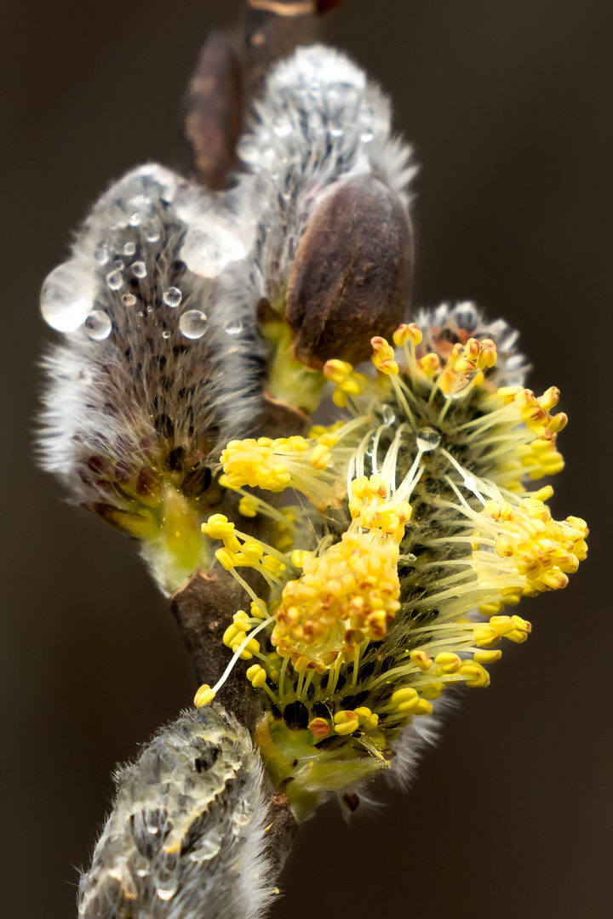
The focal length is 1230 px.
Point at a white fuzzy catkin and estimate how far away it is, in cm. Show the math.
Position in the image: (303, 172)
Opposite edges: (229, 412), (347, 59)
Size in pixels = sqrt((347 - 229)^2 + (412 - 59)^2) = 372 px
Actual size: about 1.8 cm
Distance = focal length * actual size / size in pixels = 1230 * 1.8 / 372 = 6.0 cm
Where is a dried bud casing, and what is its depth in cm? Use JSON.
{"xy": [350, 273], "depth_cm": 5.6}
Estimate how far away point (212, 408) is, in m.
0.056
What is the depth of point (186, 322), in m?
0.055
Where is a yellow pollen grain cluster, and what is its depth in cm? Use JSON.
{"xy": [339, 599], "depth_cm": 4.9}
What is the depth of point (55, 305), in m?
0.055
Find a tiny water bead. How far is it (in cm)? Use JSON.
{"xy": [67, 296], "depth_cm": 5.5}
